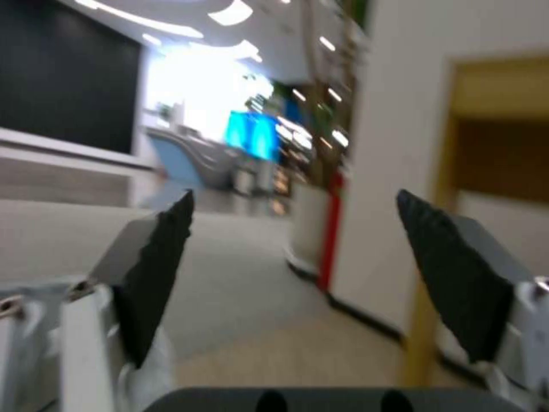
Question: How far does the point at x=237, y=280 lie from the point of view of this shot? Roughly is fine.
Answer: approximately 1.5 m

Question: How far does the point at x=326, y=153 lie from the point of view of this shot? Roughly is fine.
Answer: approximately 2.0 m

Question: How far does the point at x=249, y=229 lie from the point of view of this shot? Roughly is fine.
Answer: approximately 2.8 m

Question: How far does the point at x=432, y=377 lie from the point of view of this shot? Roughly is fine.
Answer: approximately 1.0 m

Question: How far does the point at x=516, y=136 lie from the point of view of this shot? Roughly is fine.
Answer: approximately 0.7 m

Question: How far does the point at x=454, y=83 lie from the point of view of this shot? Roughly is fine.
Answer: approximately 0.7 m

